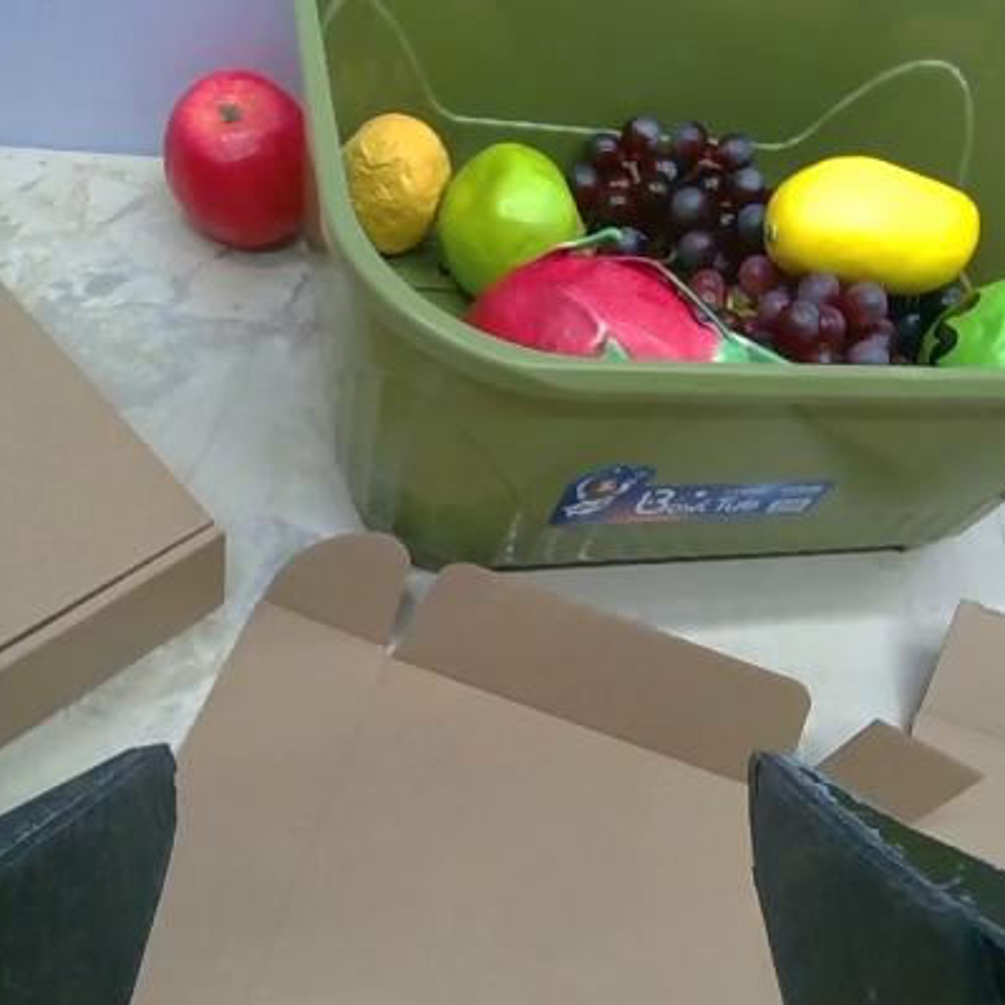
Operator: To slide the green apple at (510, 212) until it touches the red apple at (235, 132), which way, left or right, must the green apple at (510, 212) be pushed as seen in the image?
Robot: Left
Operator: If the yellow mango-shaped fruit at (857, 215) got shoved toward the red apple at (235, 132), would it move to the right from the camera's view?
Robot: No
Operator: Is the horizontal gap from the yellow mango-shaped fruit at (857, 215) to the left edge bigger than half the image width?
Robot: Yes
